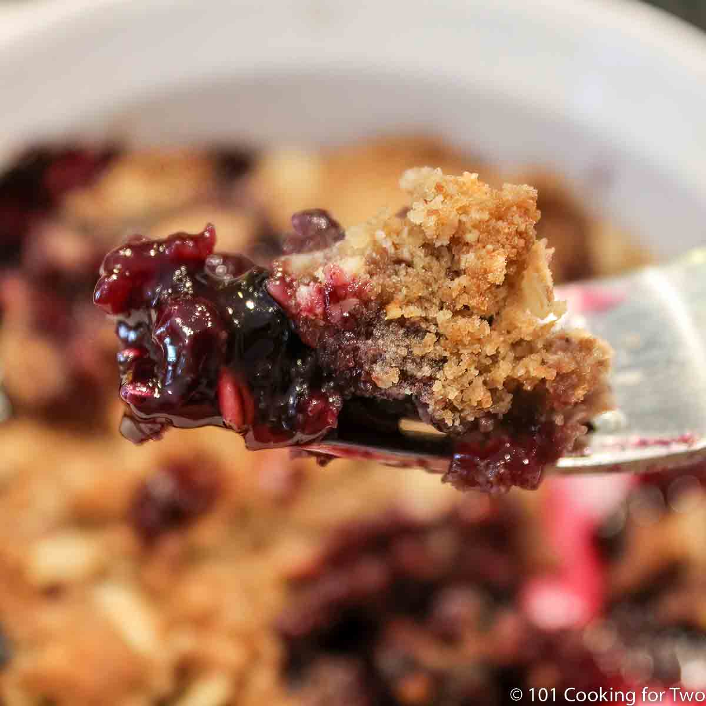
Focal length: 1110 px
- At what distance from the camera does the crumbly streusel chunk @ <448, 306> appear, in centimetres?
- 11.3 cm.
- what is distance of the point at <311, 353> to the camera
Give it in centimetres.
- 11.7 cm.
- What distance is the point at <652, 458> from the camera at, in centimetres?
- 13.6 cm.
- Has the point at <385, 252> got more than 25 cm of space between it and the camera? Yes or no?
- No.
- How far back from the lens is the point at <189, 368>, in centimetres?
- 11.1 cm.
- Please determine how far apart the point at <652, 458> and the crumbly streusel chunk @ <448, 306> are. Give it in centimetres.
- 3.9 cm.
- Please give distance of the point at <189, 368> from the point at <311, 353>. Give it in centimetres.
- 1.4 cm.
